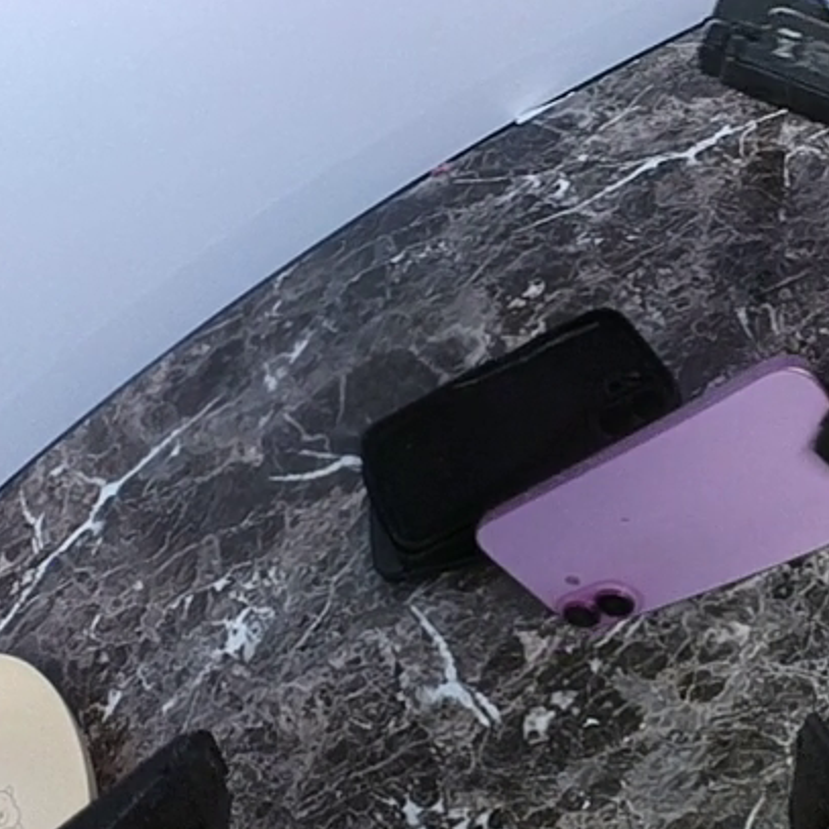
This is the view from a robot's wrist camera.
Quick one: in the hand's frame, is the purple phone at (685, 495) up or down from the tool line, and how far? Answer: Move the gripper 0.029 m down.
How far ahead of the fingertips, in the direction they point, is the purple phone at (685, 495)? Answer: Still 0.127 m.
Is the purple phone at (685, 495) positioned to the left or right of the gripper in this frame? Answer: Right, judging by the image.
